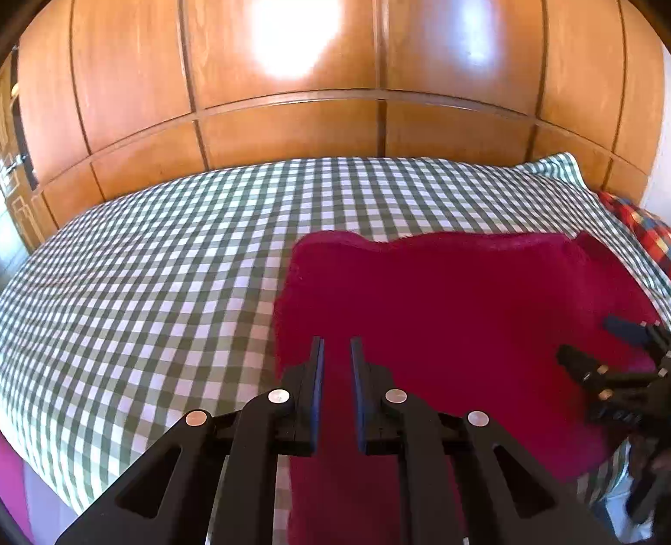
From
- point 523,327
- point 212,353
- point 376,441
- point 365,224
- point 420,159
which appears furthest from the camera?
point 420,159

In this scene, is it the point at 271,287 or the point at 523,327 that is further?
the point at 271,287

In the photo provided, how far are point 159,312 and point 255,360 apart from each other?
0.13 m

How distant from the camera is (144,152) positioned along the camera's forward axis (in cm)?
47.9

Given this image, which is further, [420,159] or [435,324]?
[420,159]

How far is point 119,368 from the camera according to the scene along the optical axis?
0.18 metres

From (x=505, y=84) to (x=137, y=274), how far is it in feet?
2.47

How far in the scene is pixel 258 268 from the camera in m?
0.27

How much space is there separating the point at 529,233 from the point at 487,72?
15.04 inches

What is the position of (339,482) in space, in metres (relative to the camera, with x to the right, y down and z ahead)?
(0.002, 0.107, 0.105)

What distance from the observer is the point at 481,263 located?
207 millimetres

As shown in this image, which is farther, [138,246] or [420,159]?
[420,159]

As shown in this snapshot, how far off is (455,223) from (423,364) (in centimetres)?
22.9

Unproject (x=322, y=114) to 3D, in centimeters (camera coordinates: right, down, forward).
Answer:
(-2.5, -31.6, 46.6)

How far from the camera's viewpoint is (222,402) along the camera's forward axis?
163mm

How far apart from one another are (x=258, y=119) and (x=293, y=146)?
0.10 m

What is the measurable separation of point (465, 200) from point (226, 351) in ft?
1.23

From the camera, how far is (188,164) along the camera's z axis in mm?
522

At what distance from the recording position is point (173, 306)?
235 mm

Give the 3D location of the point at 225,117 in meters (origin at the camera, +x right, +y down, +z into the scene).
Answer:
(-0.231, -0.328, 0.458)

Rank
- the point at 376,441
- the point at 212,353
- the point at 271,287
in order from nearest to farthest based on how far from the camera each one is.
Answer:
the point at 376,441 → the point at 212,353 → the point at 271,287

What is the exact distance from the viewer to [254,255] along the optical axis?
0.28m

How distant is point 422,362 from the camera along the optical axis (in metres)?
0.15
